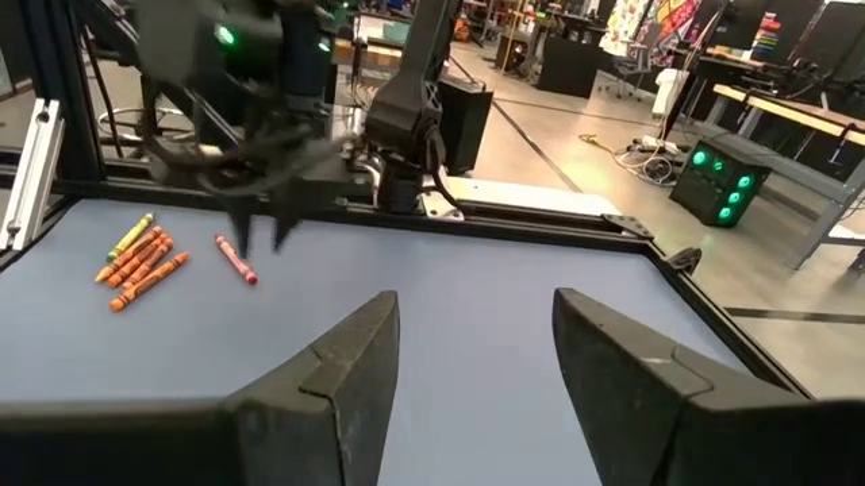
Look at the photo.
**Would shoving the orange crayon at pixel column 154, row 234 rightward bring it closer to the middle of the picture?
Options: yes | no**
yes

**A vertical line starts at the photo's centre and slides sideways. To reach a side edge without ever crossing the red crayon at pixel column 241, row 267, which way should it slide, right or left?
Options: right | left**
right

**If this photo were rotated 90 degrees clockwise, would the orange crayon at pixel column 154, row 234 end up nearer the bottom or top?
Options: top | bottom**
top

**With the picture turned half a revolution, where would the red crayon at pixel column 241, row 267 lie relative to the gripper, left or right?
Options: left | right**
right

